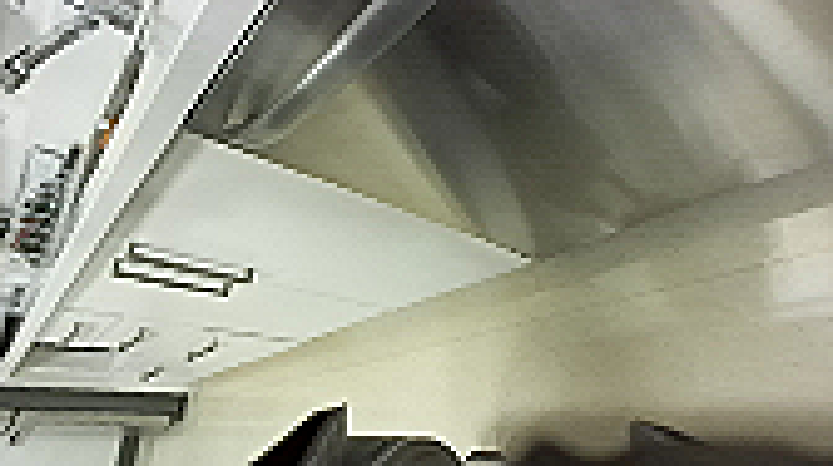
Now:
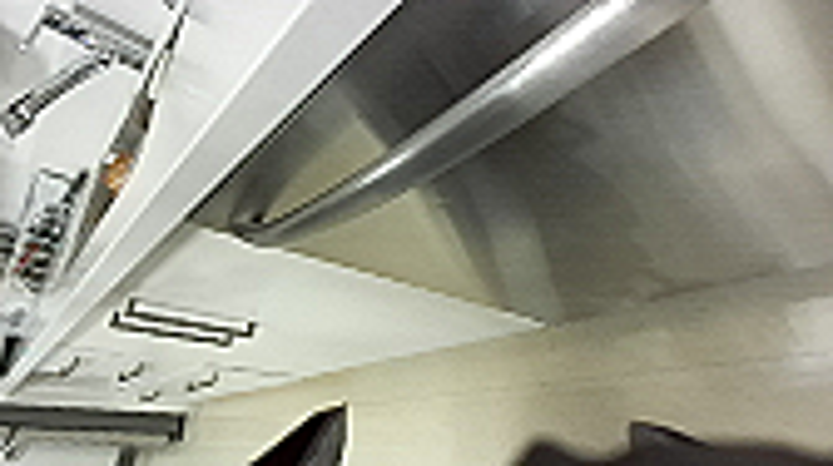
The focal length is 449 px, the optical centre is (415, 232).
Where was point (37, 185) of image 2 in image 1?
[31, 161]
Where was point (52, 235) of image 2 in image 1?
[49, 210]
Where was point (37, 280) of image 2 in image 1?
[35, 251]
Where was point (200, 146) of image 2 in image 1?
[197, 28]
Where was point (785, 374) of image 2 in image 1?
[756, 284]
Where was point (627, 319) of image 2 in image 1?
[609, 252]
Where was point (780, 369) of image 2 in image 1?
[751, 281]
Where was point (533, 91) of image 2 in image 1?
out of view
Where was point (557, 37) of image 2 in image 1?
out of view
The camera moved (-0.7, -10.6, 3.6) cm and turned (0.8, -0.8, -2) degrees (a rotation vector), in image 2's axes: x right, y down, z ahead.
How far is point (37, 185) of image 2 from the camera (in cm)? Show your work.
Same point in image 1: (31, 161)
Lens distortion: small
Without the rotation = (31, 161) rotated by (-0.8, 0.8, 2) degrees = (45, 155)
Shift in y = 155 - 185 = -30 px
Pixels from centre = 155 - 232 = -77 px
Depth = (focal length × move down - pixels from centre × move ahead) / shift = (449 × (-10.6) - (-77) × 3.6) / (-30) = (-4759.4 - (-277.2)) / (-30) = -4482.2 / (-30) = 149.4 cm
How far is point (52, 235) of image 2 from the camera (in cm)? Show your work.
Same point in image 1: (49, 210)
Lens distortion: small
Without the rotation = (49, 210) rotated by (-0.8, 0.8, 2) degrees = (60, 204)
Shift in y = 204 - 235 = -31 px
Pixels from centre = 204 - 232 = -28 px
Depth = (focal length × move down - pixels from centre × move ahead) / shift = (449 × (-10.6) - (-28) × 3.6) / (-31) = (-4759.4 - (-100.8)) / (-31) = -4658.6 / (-31) = 150.3 cm
